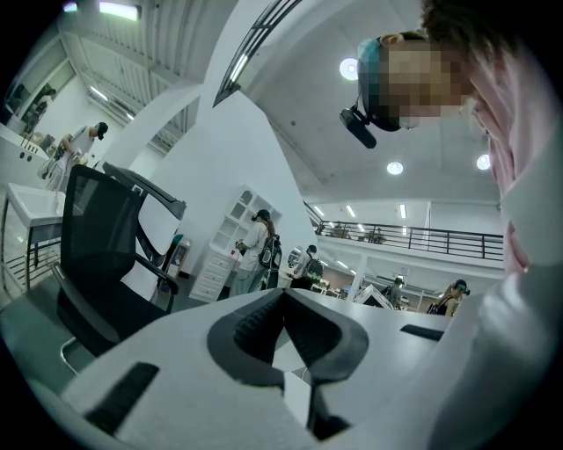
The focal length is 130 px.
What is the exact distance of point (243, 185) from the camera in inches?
84.48

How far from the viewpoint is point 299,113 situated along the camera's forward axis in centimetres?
412.8

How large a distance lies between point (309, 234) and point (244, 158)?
2402 millimetres

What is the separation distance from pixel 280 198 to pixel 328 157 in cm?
413.0

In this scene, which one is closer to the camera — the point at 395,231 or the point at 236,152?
the point at 236,152

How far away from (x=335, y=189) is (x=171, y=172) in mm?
6641

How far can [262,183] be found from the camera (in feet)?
8.307

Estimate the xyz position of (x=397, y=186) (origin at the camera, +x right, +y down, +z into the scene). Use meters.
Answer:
(4.900, -1.564, 4.425)

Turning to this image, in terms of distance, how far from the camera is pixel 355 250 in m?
4.442

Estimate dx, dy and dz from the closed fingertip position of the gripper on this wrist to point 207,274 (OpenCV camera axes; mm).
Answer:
(-974, 617, 1435)

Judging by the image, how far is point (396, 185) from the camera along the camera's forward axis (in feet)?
14.558

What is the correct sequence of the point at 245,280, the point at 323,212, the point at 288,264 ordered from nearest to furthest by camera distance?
the point at 245,280, the point at 288,264, the point at 323,212

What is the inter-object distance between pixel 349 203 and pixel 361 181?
50.28 inches

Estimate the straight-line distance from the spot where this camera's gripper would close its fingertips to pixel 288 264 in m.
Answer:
3.135

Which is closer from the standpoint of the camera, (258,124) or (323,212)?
(258,124)

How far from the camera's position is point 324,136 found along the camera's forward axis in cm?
457.1

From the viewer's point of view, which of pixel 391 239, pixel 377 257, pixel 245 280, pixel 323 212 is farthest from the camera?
pixel 323 212

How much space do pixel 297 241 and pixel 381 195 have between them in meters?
4.975

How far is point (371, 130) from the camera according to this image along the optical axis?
3341mm

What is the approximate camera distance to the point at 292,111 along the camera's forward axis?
4.132m

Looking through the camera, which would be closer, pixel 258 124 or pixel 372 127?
pixel 258 124

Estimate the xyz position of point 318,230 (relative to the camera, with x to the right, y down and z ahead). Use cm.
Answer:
(186.1, 34.4, 634.7)

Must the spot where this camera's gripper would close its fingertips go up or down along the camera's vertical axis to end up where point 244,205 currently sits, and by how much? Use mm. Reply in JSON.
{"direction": "up", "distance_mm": 364}

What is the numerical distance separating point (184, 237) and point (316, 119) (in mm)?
5428

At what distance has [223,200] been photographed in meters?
2.116

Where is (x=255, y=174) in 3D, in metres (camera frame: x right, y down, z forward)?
(-0.486, -0.947, 2.427)

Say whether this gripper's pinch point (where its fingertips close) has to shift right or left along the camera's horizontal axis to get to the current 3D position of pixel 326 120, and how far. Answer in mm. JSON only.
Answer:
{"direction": "right", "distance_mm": 1645}
